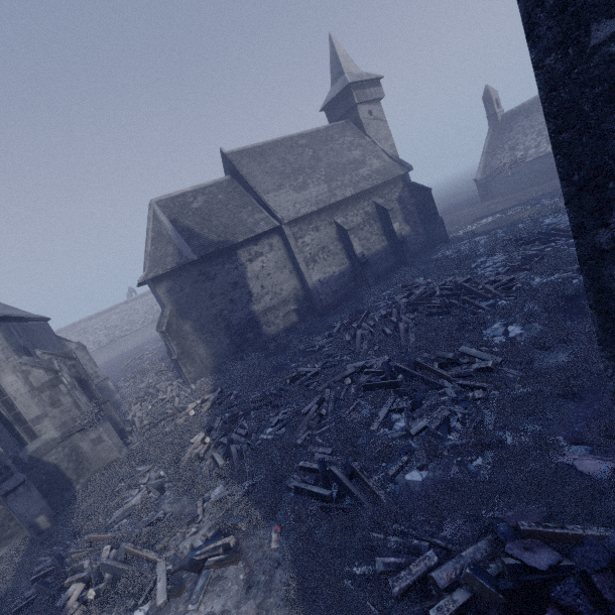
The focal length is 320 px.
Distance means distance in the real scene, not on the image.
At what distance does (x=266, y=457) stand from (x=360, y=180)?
71.5 ft

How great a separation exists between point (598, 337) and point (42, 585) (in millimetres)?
12844

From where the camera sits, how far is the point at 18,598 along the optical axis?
8.25m

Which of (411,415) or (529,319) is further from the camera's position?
(529,319)

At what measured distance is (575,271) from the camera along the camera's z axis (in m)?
12.4

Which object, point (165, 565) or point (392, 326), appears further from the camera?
point (392, 326)

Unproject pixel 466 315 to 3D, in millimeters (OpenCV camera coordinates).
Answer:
(6215, 294, 12592)

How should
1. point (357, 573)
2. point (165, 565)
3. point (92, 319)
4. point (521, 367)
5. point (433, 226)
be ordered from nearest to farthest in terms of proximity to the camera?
point (357, 573)
point (165, 565)
point (521, 367)
point (433, 226)
point (92, 319)

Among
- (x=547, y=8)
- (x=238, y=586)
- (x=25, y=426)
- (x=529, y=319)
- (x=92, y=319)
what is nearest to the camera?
(x=547, y=8)

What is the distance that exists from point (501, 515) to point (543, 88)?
19.8 feet

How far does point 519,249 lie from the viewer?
17.7m

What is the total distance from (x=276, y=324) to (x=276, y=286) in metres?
2.52

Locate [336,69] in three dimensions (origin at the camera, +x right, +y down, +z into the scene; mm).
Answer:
(2535, -20938, 28647)

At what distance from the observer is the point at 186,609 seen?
6149 millimetres

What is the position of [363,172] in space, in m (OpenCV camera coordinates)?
(4.47, -10.74, 25.89)

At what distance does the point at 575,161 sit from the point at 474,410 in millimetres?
6049

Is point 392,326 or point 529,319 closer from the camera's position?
point 529,319

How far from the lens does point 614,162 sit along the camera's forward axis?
3.06m

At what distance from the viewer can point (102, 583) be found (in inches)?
289

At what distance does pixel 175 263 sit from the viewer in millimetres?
18913

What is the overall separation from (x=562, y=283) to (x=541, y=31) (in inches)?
444

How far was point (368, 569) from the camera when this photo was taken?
17.3 ft

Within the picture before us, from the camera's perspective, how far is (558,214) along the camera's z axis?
2131 cm
